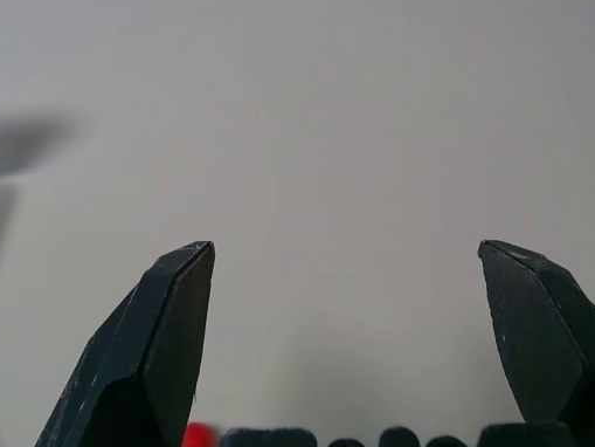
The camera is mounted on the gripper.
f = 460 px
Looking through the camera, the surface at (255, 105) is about 0.312 m away.
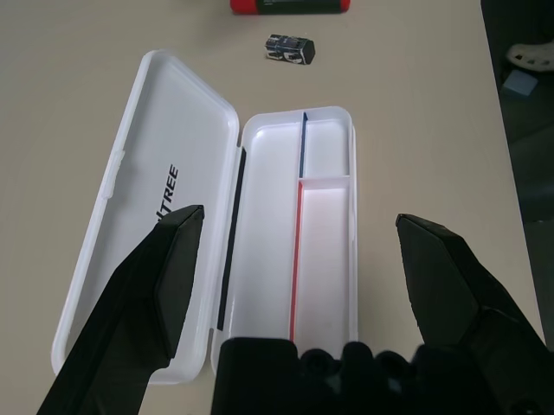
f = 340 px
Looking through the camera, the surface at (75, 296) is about 0.154 m away.
